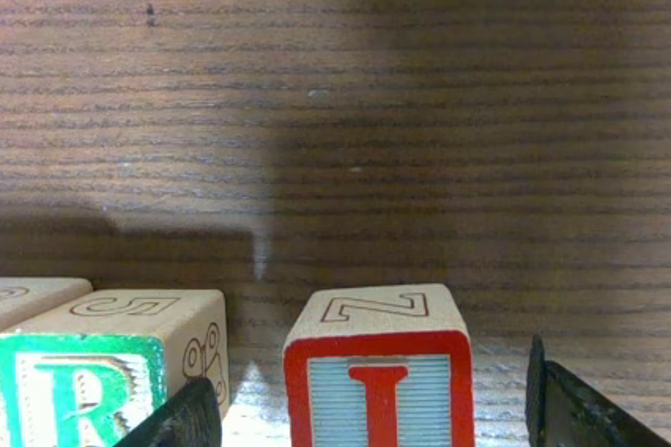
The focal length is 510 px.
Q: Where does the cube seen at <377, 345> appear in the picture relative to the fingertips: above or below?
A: above
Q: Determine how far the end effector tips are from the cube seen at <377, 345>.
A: 22 mm
